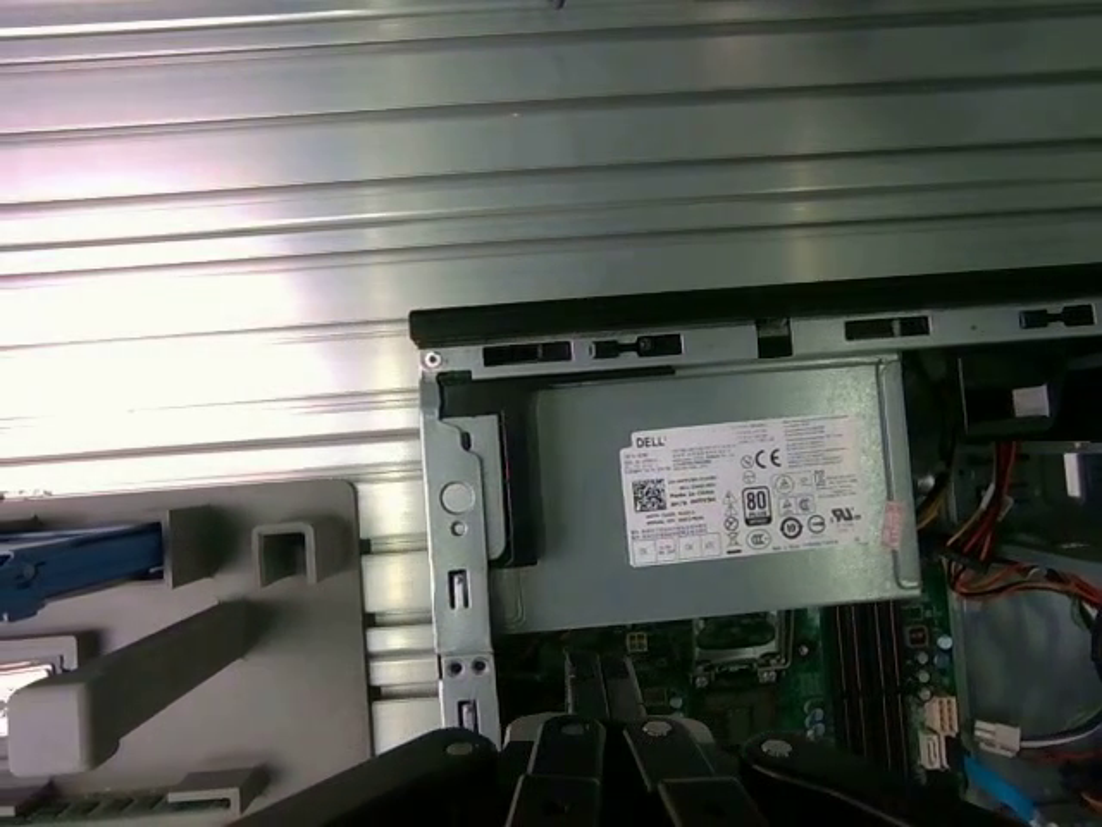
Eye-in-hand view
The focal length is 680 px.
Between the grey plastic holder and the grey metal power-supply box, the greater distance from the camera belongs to the grey plastic holder.
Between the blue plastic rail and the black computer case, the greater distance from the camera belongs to the blue plastic rail.
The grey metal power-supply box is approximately 8cm in width.
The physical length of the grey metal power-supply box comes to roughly 12cm.
